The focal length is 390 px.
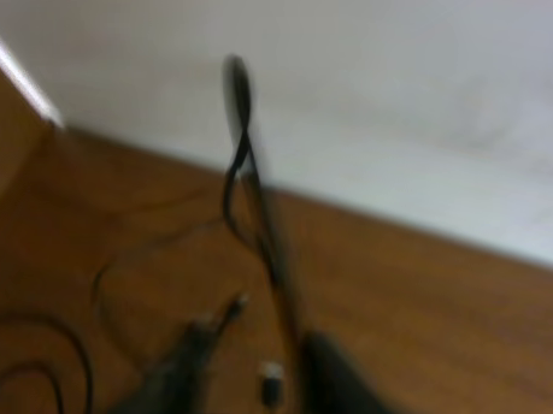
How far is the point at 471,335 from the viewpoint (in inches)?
13.31

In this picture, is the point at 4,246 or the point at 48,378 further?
the point at 4,246

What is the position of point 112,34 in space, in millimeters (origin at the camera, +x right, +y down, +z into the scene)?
(-121, -128, 285)

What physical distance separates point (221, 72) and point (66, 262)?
0.241m

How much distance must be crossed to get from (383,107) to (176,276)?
0.770ft

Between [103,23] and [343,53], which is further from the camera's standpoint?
[103,23]

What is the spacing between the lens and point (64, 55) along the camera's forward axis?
32.9 centimetres

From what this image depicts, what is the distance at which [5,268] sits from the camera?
0.370 meters

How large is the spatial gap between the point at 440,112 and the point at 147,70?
0.218 metres

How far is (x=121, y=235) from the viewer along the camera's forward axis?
38.5 cm

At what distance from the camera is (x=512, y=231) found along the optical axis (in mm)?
332

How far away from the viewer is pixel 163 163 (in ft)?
1.382

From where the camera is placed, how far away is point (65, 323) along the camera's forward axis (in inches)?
13.62

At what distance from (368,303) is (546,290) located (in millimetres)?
160

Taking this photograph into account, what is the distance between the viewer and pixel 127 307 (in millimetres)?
352

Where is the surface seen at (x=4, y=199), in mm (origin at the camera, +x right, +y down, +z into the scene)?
(-291, -8, 405)

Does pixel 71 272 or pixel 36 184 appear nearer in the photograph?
pixel 71 272

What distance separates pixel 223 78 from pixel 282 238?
0.162 m

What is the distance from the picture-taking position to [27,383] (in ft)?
1.059

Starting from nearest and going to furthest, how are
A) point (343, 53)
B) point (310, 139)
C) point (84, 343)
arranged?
1. point (343, 53)
2. point (310, 139)
3. point (84, 343)

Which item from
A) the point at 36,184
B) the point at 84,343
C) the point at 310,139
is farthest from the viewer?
the point at 36,184

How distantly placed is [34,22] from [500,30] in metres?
0.328

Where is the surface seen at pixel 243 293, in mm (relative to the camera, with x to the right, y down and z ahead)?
(-30, 79, 357)
